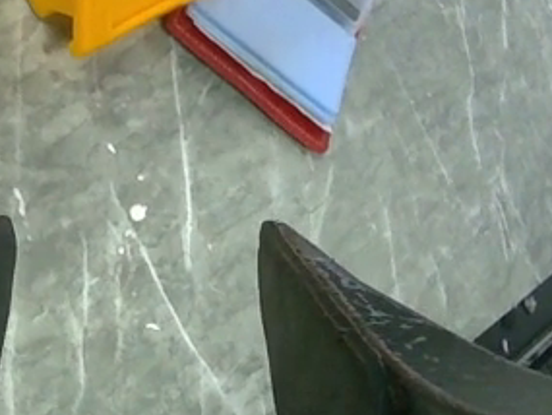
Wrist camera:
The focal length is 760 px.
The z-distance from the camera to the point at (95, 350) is 287 millimetres.
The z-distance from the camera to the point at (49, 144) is 291 millimetres.
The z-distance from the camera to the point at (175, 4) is 308 millimetres.
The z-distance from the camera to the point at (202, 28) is 342 millimetres.
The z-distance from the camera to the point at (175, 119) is 336 millimetres.
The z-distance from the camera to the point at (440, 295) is 428 millimetres.
